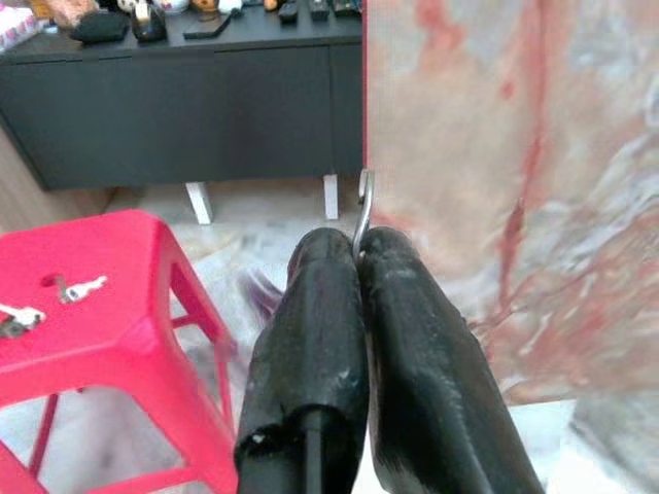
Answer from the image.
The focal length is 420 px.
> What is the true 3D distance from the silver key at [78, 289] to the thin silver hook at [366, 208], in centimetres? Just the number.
52.1
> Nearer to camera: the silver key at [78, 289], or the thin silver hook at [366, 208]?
thin silver hook
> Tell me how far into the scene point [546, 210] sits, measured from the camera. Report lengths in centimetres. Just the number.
35.3
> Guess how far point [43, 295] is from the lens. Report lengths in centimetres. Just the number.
51.8
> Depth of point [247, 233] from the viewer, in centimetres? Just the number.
132.1
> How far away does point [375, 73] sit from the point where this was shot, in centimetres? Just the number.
27.6
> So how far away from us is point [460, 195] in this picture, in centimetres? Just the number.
33.8
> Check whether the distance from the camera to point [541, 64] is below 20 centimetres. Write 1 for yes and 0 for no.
0
